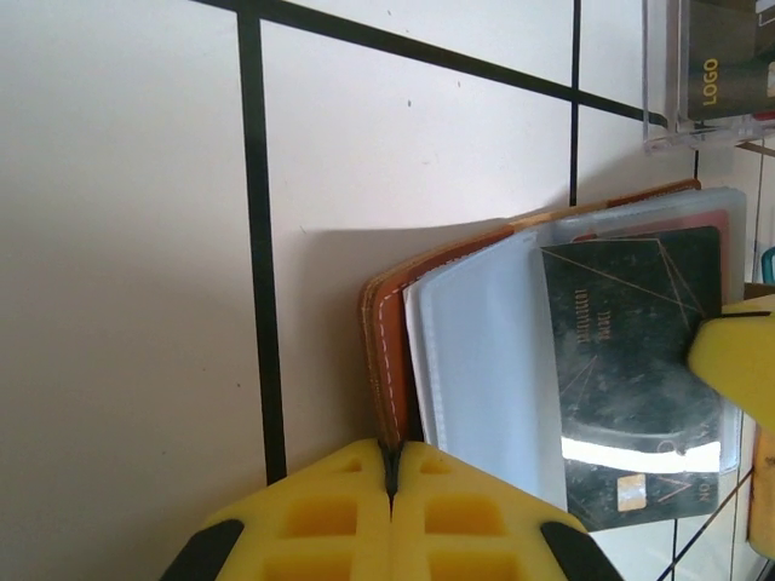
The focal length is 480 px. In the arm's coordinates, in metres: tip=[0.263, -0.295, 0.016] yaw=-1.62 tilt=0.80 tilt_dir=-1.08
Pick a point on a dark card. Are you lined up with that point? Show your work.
Dark card: at (630, 363)
Spot straight below the gripper: (367, 455)
Error right in the picture: about 0.076 m
Error up in the picture: about 0.012 m
Picture right, in the arm's axes = (cos(yaw), sin(yaw)) = (cos(-1.62), sin(-1.62)) = (-0.049, -0.999)
Picture up, in the arm's axes = (-sin(yaw), cos(yaw)) = (0.999, -0.049)
Move = error right * picture right + error up * picture up = 0.076 * (-0.049, -0.999) + 0.012 * (0.999, -0.049) = (0.008, -0.077) m
New position = tip + move = (0.263, -0.295) + (0.008, -0.077) = (0.271, -0.372) m
Length of the move = sqrt(0.008^2 + (-0.077)^2) = 0.077 m
Lined up (within 0.02 m)? 0.077 >= 0.02, so no
